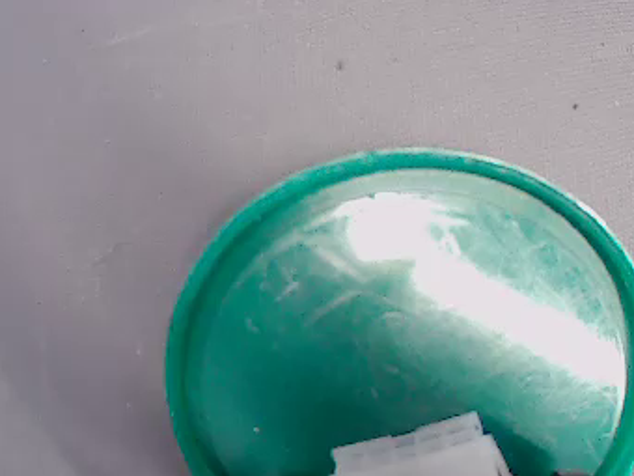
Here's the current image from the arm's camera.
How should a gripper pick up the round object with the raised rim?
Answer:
Grip it gently by its raised rim, since the shiny surface may be slippery.
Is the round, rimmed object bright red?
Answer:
No, the round, rimmed object is green.
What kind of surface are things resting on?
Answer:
A plain greyish surface
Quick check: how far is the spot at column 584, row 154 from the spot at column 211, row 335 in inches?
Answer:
2.7 inches
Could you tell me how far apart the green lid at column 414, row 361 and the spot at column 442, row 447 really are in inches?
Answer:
0.6 inches
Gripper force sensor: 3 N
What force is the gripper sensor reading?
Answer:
The gripper force sensor reads 3 N.
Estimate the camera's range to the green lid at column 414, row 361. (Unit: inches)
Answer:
3.1 inches
